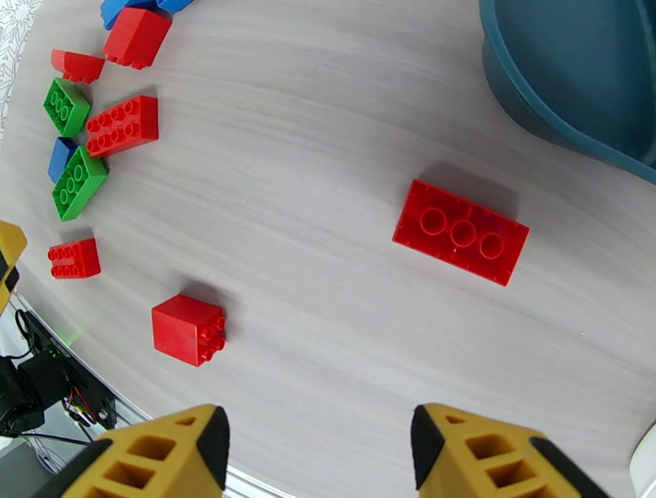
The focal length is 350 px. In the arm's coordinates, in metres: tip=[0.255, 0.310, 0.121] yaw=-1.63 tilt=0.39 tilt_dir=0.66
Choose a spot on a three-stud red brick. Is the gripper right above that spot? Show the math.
Three-stud red brick: at (462, 231)
Going straight down, the gripper lands at: (380, 304)
Error right in the picture ≈ 0.040 m
Error up in the picture ≈ 0.045 m
Picture right, in the arm's axes = (cos(yaw), sin(yaw)) = (cos(-1.63), sin(-1.63)) = (-0.059, -0.998)
Picture up, in the arm's axes = (-sin(yaw), cos(yaw)) = (0.998, -0.059)
Move = error right * picture right + error up * picture up = 0.040 * (-0.059, -0.998) + 0.045 * (0.998, -0.059) = (0.043, -0.043) m
Target = tip + move = (0.255, 0.310) + (0.043, -0.043) = (0.298, 0.267) m
Length of the move = sqrt(0.043^2 + (-0.043)^2) = 0.061 m
Lined up (within 0.02 m)? 0.061 >= 0.02, so no
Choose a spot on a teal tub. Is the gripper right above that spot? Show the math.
Teal tub: at (574, 82)
Going straight down, the gripper lands at: (380, 304)
Error right in the picture ≈ 0.115 m
Error up in the picture ≈ 0.132 m
Picture right, in the arm's axes = (cos(yaw), sin(yaw)) = (cos(-1.63), sin(-1.63)) = (-0.059, -0.998)
Picture up, in the arm's axes = (-sin(yaw), cos(yaw)) = (0.998, -0.059)
Move = error right * picture right + error up * picture up = 0.115 * (-0.059, -0.998) + 0.132 * (0.998, -0.059) = (0.125, -0.123) m
Target = tip + move = (0.255, 0.310) + (0.125, -0.123) = (0.380, 0.187) m
Length of the move = sqrt(0.125^2 + (-0.123)^2) = 0.175 m
Lined up (within 0.02 m)? 0.175 >= 0.02, so no
